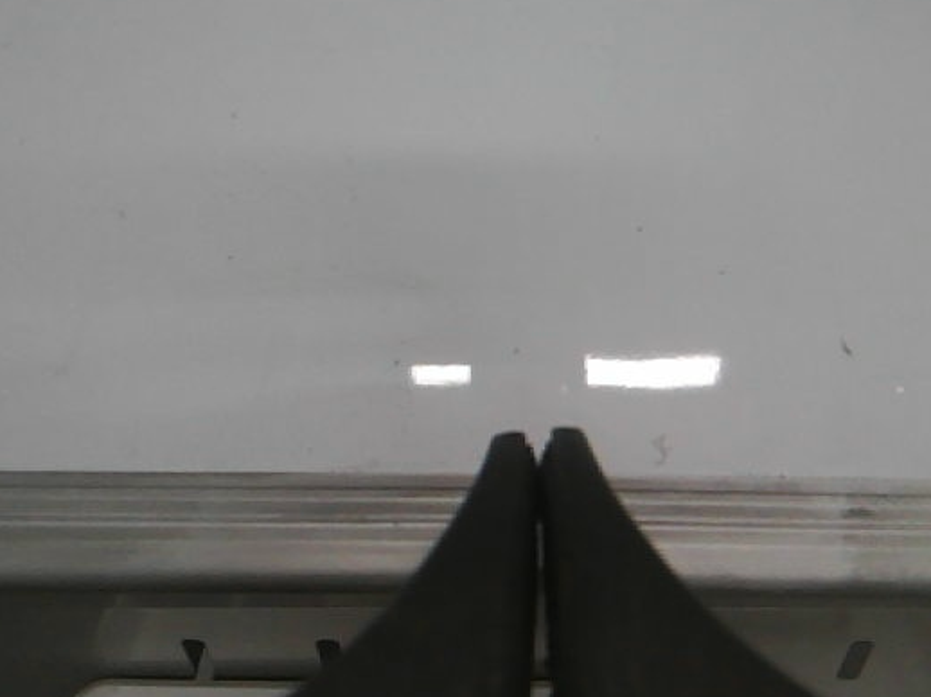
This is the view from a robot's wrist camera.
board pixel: x=531, y=167
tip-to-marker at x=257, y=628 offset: Marker not found
